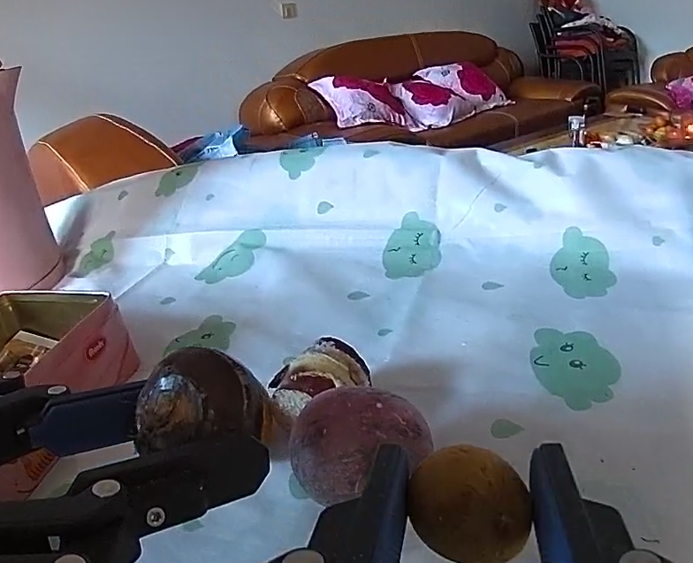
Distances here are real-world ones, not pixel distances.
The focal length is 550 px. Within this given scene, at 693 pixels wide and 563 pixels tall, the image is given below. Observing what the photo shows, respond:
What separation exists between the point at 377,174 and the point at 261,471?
1.058ft

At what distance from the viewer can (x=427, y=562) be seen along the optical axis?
0.167 meters

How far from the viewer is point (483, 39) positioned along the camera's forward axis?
3.421 meters

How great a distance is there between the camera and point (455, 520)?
0.335ft

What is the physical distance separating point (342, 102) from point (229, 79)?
687 millimetres

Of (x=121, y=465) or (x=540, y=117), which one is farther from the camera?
(x=540, y=117)

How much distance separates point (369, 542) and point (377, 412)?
0.093 m

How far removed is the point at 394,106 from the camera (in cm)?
253.6

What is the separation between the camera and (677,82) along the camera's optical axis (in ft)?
9.054

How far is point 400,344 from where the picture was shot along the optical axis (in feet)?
0.960

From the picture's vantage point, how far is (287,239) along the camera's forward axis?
0.433m

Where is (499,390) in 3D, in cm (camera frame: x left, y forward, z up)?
(-7.0, 24.1, -5.1)

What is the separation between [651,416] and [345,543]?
181mm

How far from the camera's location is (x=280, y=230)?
17.33 inches

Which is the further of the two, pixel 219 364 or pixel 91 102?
pixel 91 102

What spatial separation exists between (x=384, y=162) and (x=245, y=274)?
0.141 meters

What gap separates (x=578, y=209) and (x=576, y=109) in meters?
3.079

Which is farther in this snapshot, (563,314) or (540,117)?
(540,117)

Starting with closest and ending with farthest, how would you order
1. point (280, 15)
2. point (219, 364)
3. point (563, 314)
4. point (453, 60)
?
point (219, 364) → point (563, 314) → point (280, 15) → point (453, 60)

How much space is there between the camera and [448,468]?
108mm

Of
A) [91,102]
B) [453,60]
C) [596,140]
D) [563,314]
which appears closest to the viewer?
[563,314]

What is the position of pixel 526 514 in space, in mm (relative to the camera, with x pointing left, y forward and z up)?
(-36, 102, -49)

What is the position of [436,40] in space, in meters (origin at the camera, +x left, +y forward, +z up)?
(-0.506, 3.188, 1.542)
